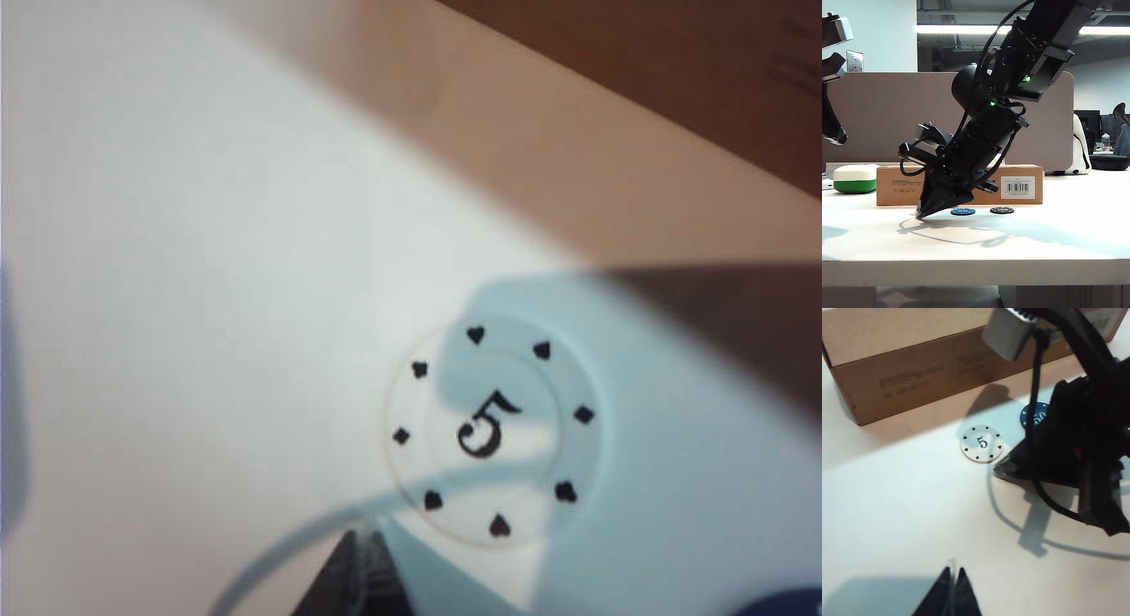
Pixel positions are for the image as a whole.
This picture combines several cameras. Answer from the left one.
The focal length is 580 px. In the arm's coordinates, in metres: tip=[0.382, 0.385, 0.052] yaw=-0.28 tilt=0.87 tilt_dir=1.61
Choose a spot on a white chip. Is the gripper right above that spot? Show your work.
White chip: at (494, 431)
Going straight down, the gripper lands at: (387, 527)
Error right in the picture ≈ 0.020 m
Error up in the picture ≈ 0.016 m
Picture right, in the arm's axes = (cos(yaw), sin(yaw)) = (cos(-0.28), sin(-0.28)) = (0.961, -0.276)
Picture up, in the arm's axes = (-sin(yaw), cos(yaw)) = (0.276, 0.961)
Move = error right × picture right + error up × picture up = 0.020 × (0.961, -0.276) + 0.016 × (0.276, 0.961) = (0.024, 0.010) m
Goal = tip + move = (0.382, 0.385) + (0.024, 0.010) = (0.406, 0.395) m
Length of the move = √(0.024² + 0.010²) = 0.026 m
Lined up (within 0.02 m)? 0.026 ≥ 0.02, so no
